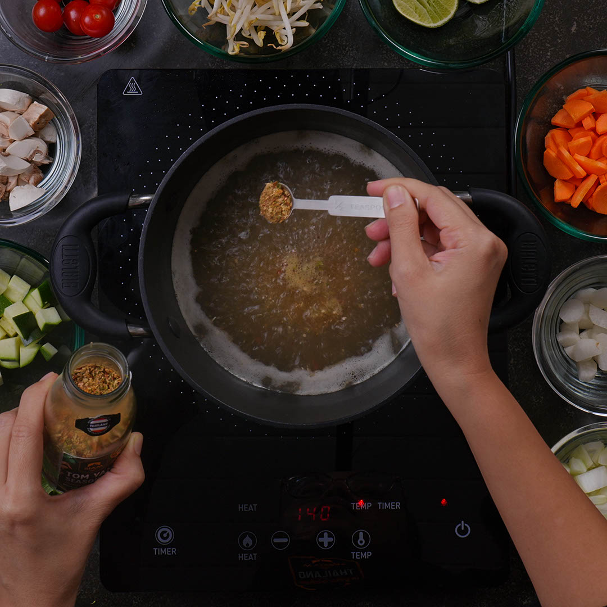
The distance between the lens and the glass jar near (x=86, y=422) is 53.0 centimeters.
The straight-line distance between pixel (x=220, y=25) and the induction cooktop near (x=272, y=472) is 33.4 centimeters.
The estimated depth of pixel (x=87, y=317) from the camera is 57.5 centimeters.
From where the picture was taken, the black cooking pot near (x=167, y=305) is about 61.8 centimeters away.
